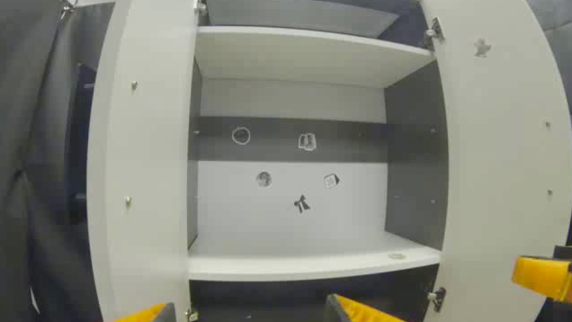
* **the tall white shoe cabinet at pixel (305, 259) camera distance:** 47.9 cm
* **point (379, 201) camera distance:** 76.2 cm
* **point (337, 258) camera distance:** 48.3 cm
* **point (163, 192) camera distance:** 28.5 cm
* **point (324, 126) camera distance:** 74.9 cm
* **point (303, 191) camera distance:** 73.1 cm
